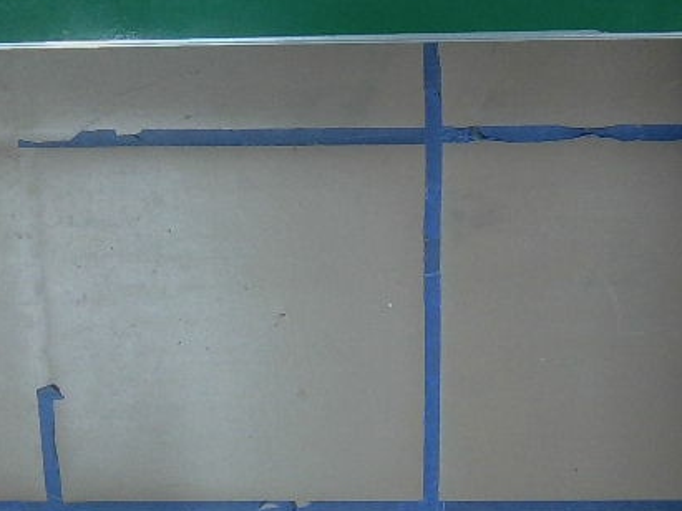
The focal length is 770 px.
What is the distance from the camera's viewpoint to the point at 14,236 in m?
0.489

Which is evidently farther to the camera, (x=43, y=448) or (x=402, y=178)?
(x=43, y=448)

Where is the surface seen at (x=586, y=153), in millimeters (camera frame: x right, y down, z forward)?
(148, -61, 453)

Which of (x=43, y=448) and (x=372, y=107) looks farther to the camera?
(x=43, y=448)

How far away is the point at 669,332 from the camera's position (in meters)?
0.467

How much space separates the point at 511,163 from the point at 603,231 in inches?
2.77

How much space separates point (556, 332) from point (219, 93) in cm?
25.2

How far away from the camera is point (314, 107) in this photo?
46.1 cm

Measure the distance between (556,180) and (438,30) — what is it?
132 millimetres

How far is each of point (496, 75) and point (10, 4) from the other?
26.2 centimetres

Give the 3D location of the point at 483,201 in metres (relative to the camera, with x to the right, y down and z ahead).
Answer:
(0.087, -0.033, 0.462)

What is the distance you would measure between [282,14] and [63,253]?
0.213 meters

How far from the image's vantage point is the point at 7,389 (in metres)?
0.506

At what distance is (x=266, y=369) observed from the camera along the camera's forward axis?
49.1 centimetres

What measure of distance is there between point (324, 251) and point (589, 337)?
175 millimetres

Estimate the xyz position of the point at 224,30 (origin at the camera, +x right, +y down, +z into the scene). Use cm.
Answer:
(-5.7, -11.1, 38.6)

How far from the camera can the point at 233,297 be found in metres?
0.485

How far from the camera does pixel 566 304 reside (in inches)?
18.45

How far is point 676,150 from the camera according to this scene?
44.8cm

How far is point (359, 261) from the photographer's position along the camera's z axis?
475 millimetres

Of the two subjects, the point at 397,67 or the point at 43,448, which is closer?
the point at 397,67
